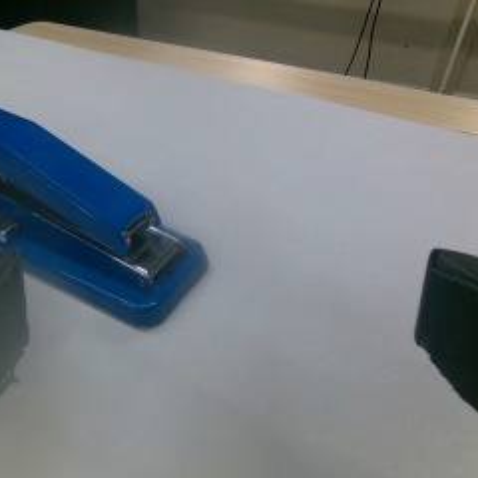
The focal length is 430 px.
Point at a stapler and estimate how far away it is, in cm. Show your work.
Location: (50, 208)
Edge pixels: (34, 272), (94, 164)
Size in pixels = sqrt((94 - 34)^2 + (272 - 164)^2) = 124 px
Physical size: about 5.8 cm
Depth = focal length * physical size / size in pixels = 430 * 5.8 / 124 = 20.1 cm
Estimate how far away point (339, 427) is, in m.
0.144
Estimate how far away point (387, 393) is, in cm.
15.2
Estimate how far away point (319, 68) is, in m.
1.395
